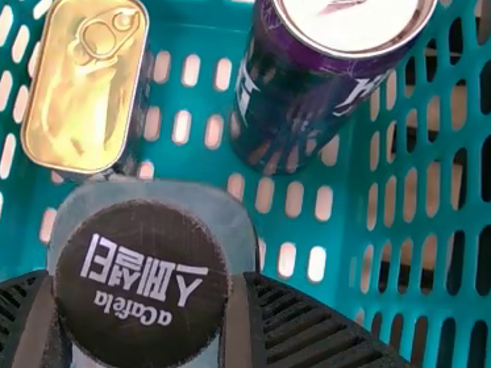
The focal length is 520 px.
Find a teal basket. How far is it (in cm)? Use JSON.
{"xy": [450, 235], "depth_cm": 20.0}
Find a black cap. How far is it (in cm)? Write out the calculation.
Position in the image: (141, 272)
Edge pixels: (57, 267), (224, 305)
Size in pixels = sqrt((224 - 57)^2 + (305 - 267)^2) = 171 px
Physical size ≈ 3.8 cm
Depth = focal length * physical size / size in pixels = 520 * 3.8 / 171 = 11.6 cm
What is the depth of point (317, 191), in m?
0.31
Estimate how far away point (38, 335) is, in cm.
10.0
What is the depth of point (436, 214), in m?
0.21
